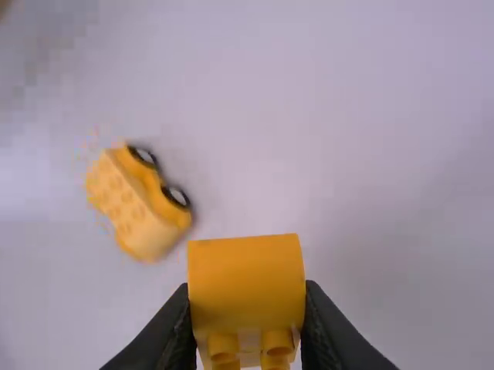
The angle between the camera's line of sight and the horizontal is 67°.
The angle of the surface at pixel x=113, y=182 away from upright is 83°.
